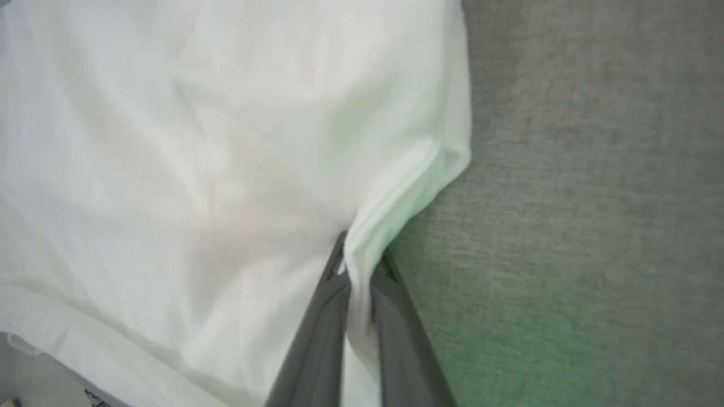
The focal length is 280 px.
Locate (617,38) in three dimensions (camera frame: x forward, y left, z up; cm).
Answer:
(6.6, -6.4, 4.1)

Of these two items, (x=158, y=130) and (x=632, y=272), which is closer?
(x=632, y=272)

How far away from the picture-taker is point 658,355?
64 mm

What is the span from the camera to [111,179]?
0.131m

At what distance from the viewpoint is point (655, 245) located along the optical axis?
0.064m

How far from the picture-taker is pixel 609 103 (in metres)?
0.066

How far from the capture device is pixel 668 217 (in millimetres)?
63

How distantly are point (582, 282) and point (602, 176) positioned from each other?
2.8cm

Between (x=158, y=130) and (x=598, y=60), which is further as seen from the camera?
(x=158, y=130)

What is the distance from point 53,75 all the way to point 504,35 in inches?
8.35

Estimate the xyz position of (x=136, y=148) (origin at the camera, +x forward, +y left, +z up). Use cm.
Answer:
(12.6, 10.4, 2.5)

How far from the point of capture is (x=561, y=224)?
7.2 centimetres

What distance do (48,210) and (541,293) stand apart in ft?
0.782

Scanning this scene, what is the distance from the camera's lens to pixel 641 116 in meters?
0.064

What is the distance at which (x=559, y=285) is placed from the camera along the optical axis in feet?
0.238

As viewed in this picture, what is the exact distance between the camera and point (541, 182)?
7.3 centimetres

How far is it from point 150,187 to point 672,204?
18.2 centimetres

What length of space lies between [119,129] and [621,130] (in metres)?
0.190

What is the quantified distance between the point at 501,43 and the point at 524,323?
0.077m

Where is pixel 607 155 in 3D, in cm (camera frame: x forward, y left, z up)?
(6.6, -6.1, 1.2)
